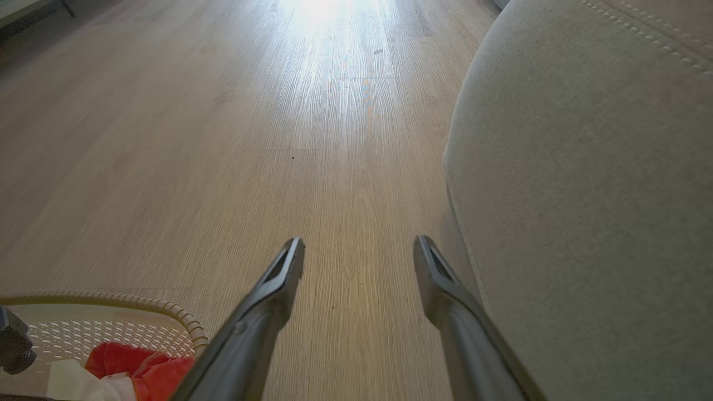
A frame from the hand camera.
So which is further, the spot at [365, 94] or the seat @ [585, 195]? Answer in a sentence.
=> That would be the spot at [365, 94].
please estimate depth for the spot at [404, 122]
A rough figure will do. Tell me briefly.
=> Close to 63 centimetres.
Pick the nearer of the spot at [498, 60] and the spot at [78, 52]. Answer in a sentence.
=> The spot at [498, 60] sits closer.
I want to know how far the spot at [364, 29] is from the camera. A rough figure will do. Tell me briefly.
=> Depth: 100 centimetres.
So how far away from us is the spot at [600, 98] in this picture? A rough figure will do. Answer in a sentence.
=> I'd estimate 14 centimetres.
How far do you reckon the seat @ [585, 195] is from the spot at [78, 52]? A rough figure will do. Tell me briefly.
=> Roughly 155 centimetres.
What is the depth value of the spot at [483, 24]? A rough figure will do. Answer in a sentence.
=> Its depth is about 98 centimetres.
